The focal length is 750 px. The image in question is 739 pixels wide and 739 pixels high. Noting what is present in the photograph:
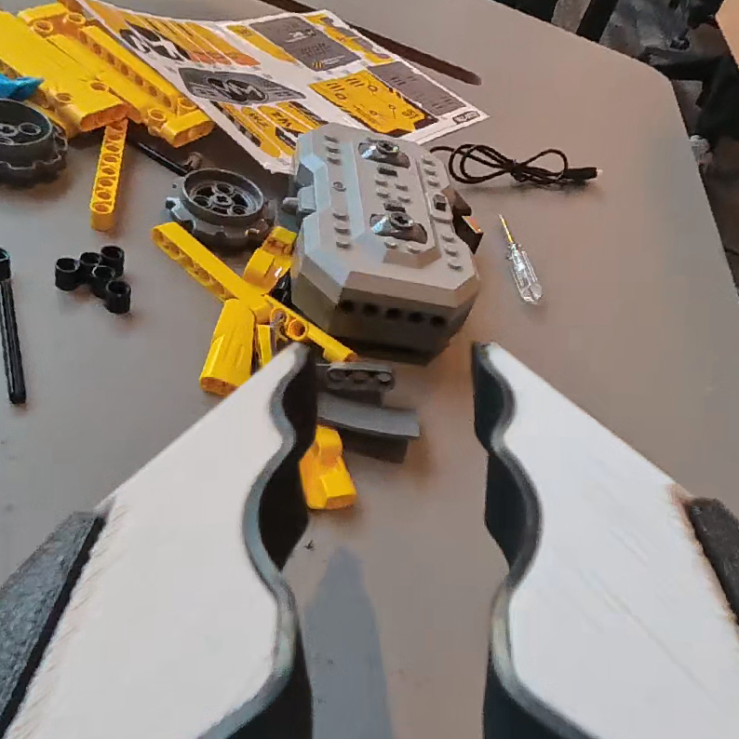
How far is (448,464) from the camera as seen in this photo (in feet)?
0.796

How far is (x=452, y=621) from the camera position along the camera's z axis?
0.660 ft

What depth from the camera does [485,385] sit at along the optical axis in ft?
0.418

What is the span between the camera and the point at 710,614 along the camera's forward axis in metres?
0.076

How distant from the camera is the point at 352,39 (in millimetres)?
466

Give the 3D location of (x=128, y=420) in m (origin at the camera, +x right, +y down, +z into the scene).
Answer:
(-0.068, 0.016, 0.220)

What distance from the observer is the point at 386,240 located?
0.257 meters

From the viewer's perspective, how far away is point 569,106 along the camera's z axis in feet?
1.641

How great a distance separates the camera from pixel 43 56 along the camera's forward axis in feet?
1.031

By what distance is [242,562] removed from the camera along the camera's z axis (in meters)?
0.085
